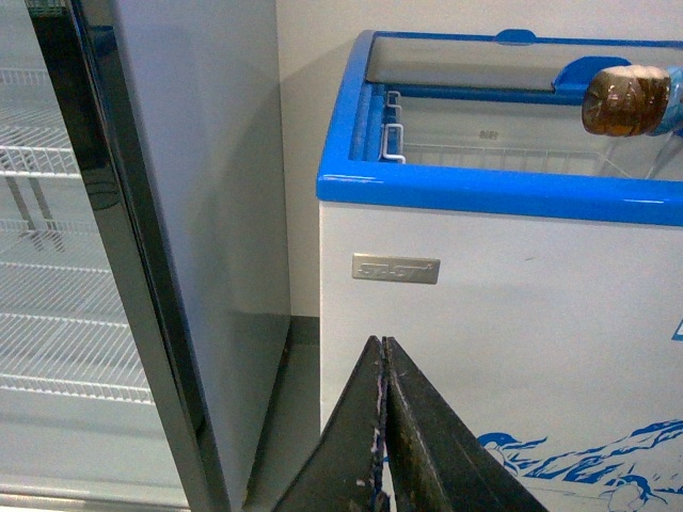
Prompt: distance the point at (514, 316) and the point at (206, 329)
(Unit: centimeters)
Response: 34.8 centimeters

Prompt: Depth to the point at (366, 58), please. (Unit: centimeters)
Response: 53.6 centimeters

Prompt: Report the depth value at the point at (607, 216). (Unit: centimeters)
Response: 30.7 centimeters

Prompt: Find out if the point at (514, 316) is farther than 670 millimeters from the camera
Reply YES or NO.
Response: NO

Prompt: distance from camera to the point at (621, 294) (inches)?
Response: 13.5 inches

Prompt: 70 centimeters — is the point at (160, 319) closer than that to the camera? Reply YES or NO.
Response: YES

